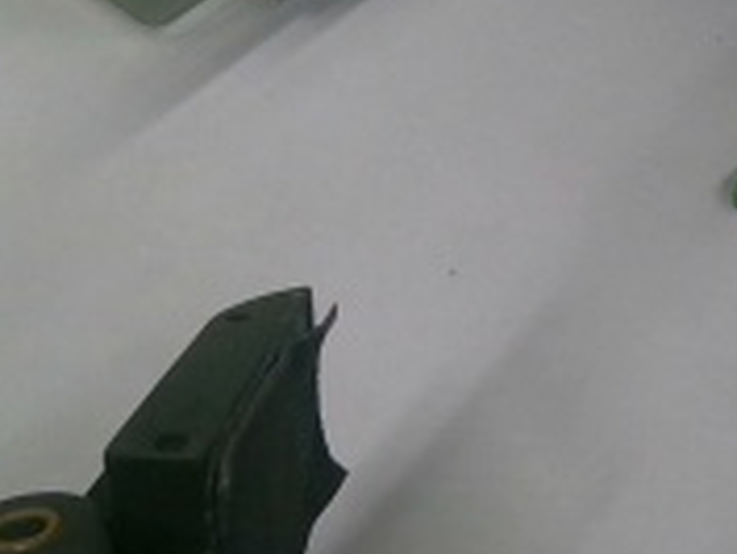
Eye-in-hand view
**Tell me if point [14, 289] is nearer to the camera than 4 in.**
No

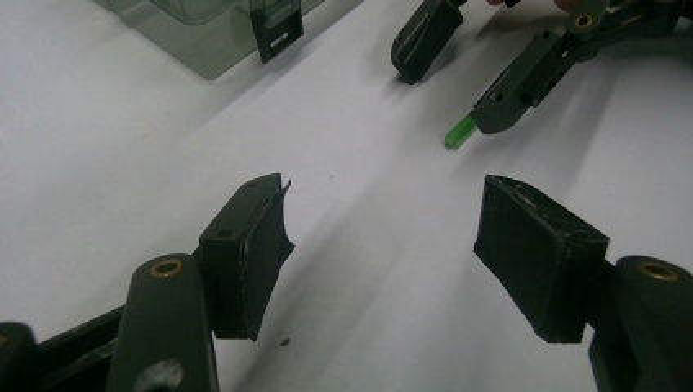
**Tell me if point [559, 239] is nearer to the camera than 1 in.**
No

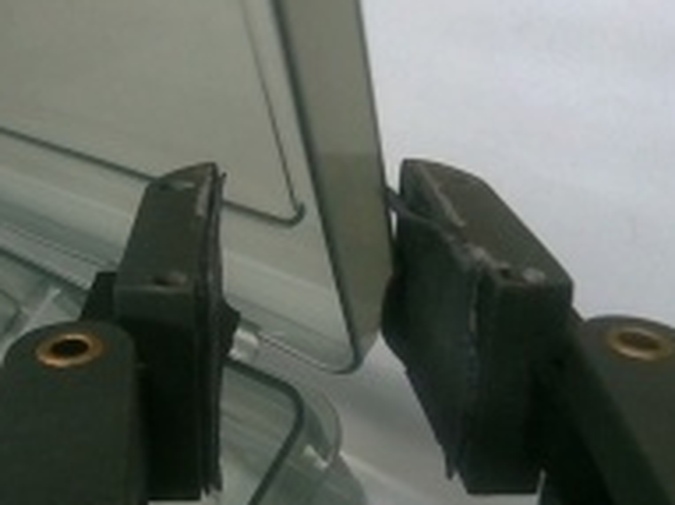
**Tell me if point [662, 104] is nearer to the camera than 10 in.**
Yes

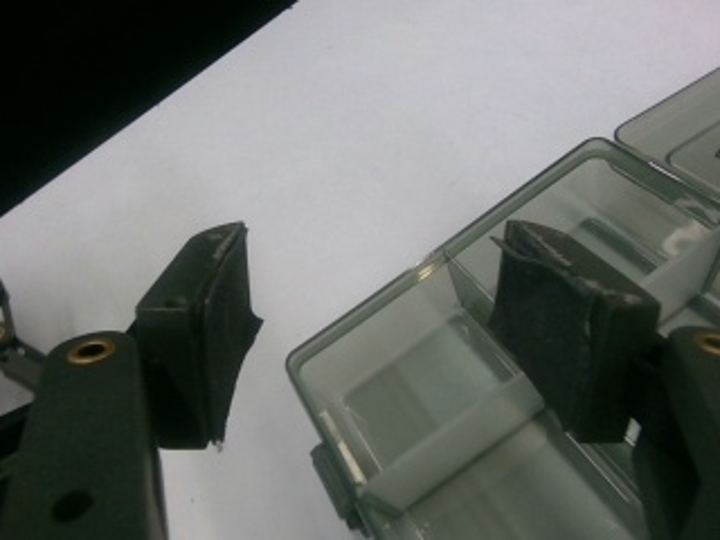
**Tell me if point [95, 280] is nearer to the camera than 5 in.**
No

